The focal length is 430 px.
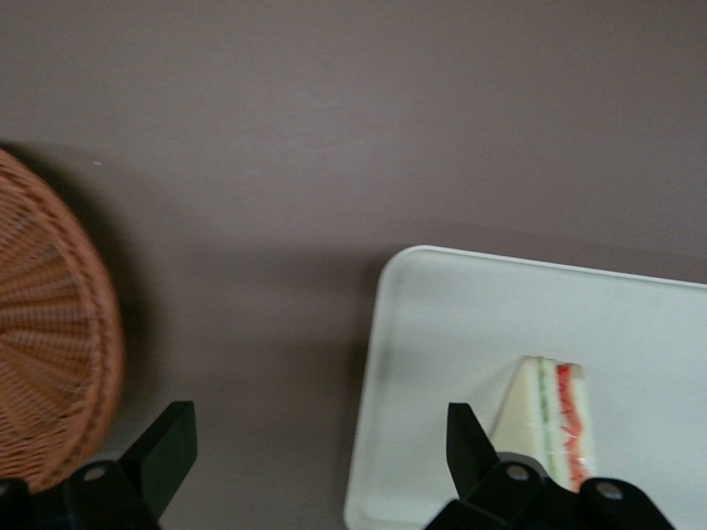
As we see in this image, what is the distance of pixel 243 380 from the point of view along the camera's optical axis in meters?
0.35

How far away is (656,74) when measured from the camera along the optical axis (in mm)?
319

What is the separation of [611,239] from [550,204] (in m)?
0.06

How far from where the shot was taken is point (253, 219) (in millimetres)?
330

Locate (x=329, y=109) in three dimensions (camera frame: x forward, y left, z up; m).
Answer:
(0.319, 0.020, 0.120)

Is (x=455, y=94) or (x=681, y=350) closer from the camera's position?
(x=455, y=94)

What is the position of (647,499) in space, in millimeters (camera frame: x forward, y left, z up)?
(94, -64, -50)

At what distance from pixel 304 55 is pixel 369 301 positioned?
19.1 cm

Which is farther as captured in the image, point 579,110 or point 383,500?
point 383,500

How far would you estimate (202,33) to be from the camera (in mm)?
308

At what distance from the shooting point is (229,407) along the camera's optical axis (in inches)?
14.03

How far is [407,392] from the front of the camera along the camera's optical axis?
356 millimetres

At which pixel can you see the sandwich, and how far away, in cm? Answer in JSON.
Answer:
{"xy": [554, 414], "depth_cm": 32.4}

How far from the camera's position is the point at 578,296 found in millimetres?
345

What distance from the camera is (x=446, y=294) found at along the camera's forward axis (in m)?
0.34

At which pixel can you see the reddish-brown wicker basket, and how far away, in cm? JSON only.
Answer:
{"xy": [55, 331], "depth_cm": 32.7}

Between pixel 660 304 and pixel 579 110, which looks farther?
pixel 660 304

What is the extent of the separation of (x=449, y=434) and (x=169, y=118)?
0.29 m

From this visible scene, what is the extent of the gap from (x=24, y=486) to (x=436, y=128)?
0.30 m

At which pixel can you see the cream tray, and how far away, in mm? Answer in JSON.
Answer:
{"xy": [442, 331], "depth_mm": 347}
